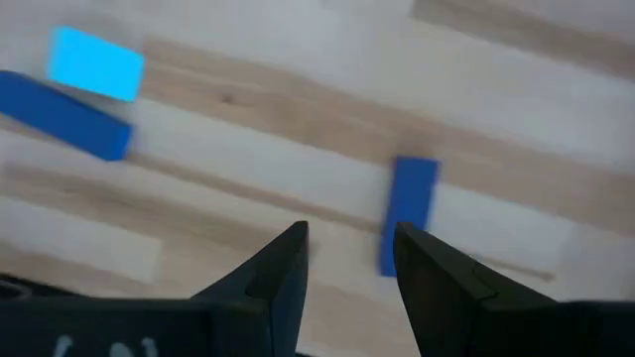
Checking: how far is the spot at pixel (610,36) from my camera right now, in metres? about 0.198 metres
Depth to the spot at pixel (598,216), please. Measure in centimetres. about 21.6 centimetres
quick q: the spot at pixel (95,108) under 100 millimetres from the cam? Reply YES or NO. NO
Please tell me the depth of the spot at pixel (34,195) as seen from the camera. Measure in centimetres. about 21.0 centimetres
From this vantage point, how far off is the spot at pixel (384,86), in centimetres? about 20.2 centimetres
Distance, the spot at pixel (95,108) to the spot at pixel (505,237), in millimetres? about 276 millimetres
